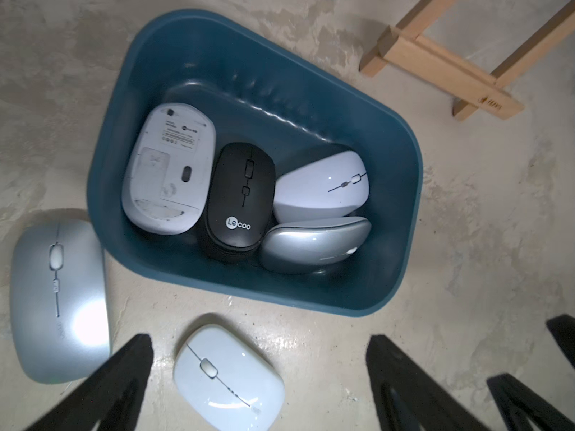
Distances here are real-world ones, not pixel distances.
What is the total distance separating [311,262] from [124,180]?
0.540 ft

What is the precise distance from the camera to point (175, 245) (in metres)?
0.193

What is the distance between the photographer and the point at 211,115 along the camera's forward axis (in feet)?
0.673

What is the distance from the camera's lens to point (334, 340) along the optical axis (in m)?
0.269

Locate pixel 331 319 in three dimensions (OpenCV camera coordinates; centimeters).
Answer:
(4.5, 10.3, 26.7)

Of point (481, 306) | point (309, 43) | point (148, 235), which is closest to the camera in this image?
point (148, 235)

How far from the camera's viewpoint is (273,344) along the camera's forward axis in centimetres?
23.9

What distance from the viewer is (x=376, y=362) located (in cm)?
9.6

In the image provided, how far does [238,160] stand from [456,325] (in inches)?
14.04

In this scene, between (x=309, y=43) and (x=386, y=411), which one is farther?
(x=309, y=43)

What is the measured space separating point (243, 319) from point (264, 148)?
0.152 metres

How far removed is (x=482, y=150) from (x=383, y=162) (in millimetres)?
217

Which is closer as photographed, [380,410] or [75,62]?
[380,410]

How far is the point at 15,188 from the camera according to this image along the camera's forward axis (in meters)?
0.150

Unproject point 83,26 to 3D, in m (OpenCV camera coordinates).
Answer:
(-0.155, -0.135, 0.164)

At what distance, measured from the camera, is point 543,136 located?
43.8 cm

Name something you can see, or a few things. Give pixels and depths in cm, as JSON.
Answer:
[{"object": "shiny grey mouse", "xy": [314, 241], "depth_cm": 21.6}, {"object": "pale mouse", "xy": [321, 187], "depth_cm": 22.8}, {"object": "silver mouse", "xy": [55, 298], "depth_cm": 14.5}, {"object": "upside-down white mouse", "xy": [168, 167], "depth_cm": 16.5}, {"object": "black mouse", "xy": [241, 193], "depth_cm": 19.4}]

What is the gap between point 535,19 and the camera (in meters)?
0.424
